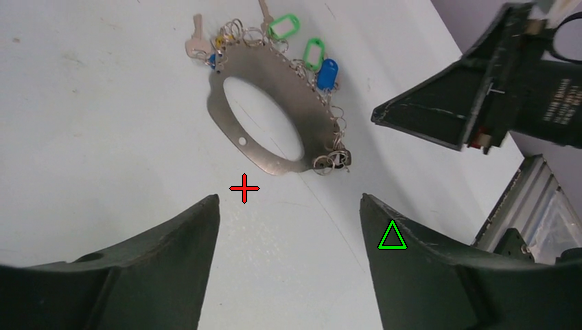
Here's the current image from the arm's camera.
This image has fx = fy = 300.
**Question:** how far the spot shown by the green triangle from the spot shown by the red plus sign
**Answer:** around 8.0 inches

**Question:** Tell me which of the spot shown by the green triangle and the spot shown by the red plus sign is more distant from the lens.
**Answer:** the spot shown by the red plus sign

